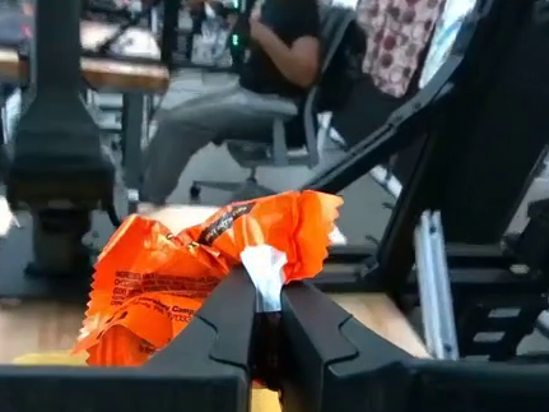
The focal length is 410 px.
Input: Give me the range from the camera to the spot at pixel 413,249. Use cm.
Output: The distance between the lens and the spot at pixel 413,249 is 47.1 centimetres.
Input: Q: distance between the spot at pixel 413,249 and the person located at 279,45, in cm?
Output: The distance of the spot at pixel 413,249 from the person located at 279,45 is about 144.6 centimetres.
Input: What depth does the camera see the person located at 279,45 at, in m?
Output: From the viewpoint of this photo, the person located at 279,45 is 1.724 metres away.
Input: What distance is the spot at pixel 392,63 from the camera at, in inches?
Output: The spot at pixel 392,63 sits 129.3 inches from the camera.
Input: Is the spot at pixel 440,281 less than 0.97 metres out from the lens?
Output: Yes.
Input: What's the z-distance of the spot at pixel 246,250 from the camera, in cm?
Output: From where the picture was taken, the spot at pixel 246,250 is about 10.3 centimetres away.
